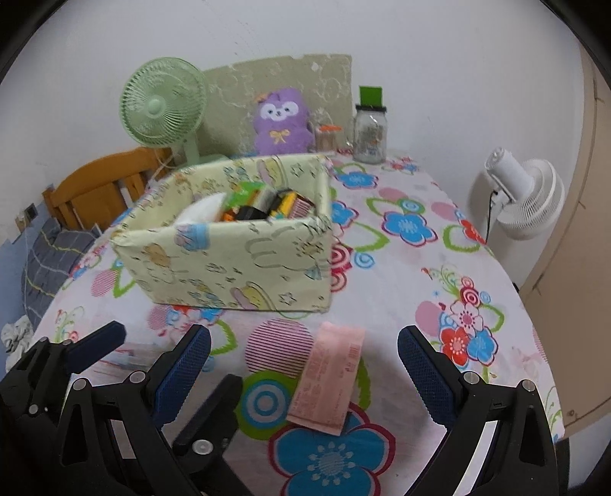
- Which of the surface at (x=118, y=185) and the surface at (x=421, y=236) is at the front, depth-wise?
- The surface at (x=421, y=236).
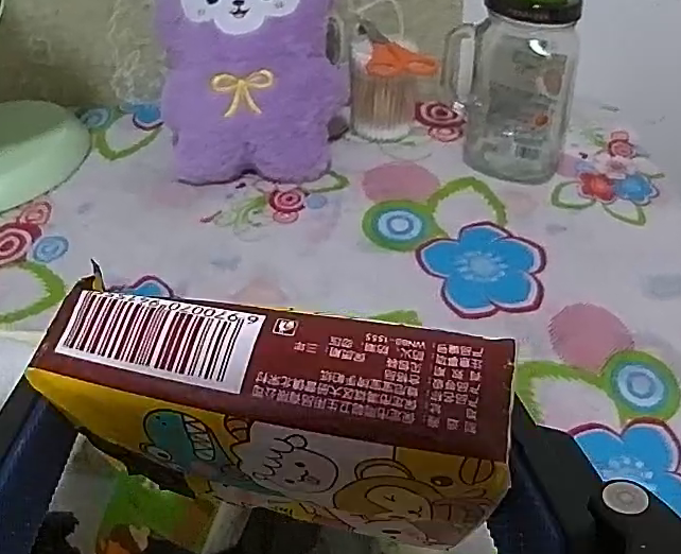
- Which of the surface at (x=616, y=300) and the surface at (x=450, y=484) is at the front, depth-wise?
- The surface at (x=450, y=484).
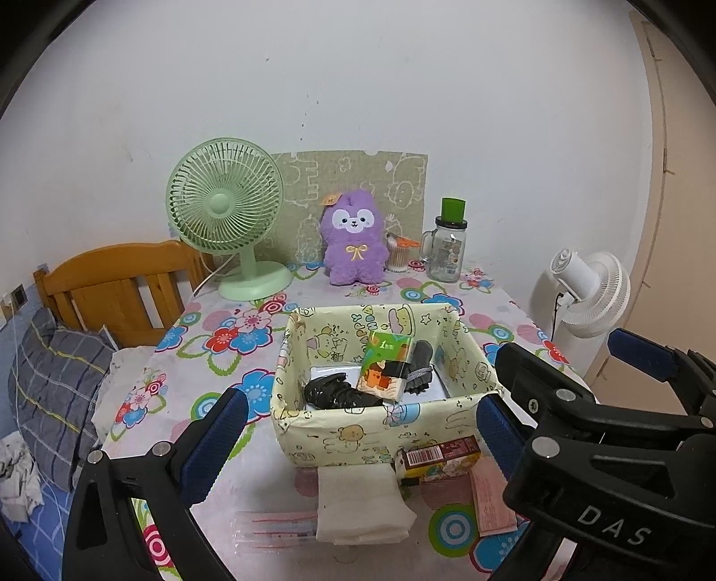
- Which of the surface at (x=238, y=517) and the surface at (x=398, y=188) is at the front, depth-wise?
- The surface at (x=238, y=517).
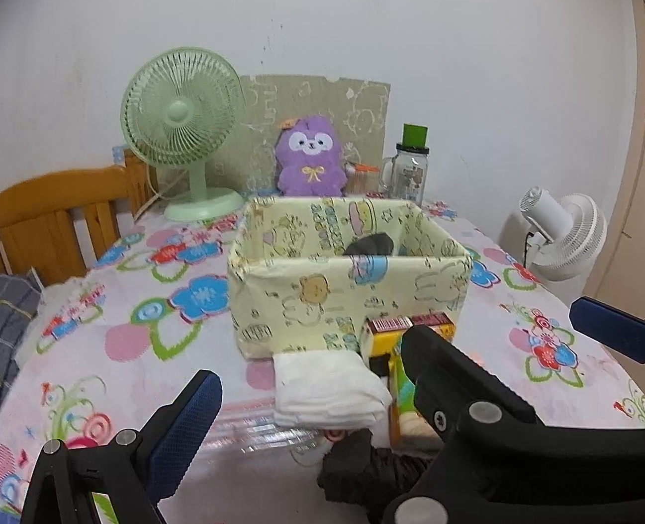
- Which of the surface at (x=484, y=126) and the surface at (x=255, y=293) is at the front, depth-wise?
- The surface at (x=255, y=293).
